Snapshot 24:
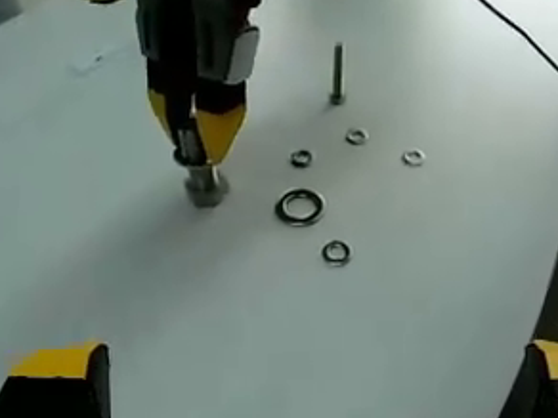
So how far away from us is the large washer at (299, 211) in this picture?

approx. 11.2 inches

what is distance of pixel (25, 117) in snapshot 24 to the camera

approx. 16.2 inches

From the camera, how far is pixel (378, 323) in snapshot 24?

approx. 8.7 inches

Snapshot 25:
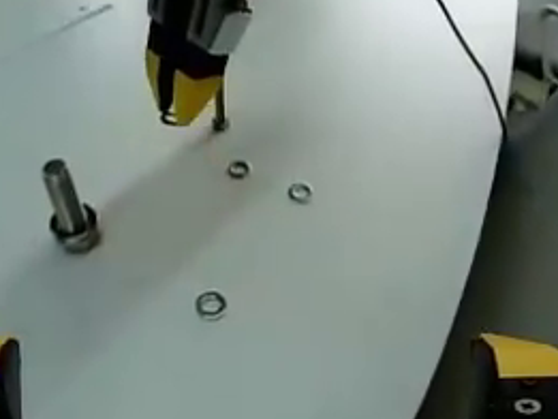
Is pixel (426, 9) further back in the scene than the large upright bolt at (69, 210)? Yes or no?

yes

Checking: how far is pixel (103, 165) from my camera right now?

approx. 13.7 inches

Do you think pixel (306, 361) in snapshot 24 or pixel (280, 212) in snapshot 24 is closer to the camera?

pixel (306, 361) in snapshot 24

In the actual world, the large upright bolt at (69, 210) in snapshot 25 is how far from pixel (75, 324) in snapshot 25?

approx. 2.9 inches

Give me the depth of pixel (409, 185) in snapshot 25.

approx. 13.9 inches

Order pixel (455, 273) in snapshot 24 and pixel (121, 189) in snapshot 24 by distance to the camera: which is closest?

pixel (455, 273) in snapshot 24

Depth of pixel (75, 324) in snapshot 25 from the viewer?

approx. 9.7 inches

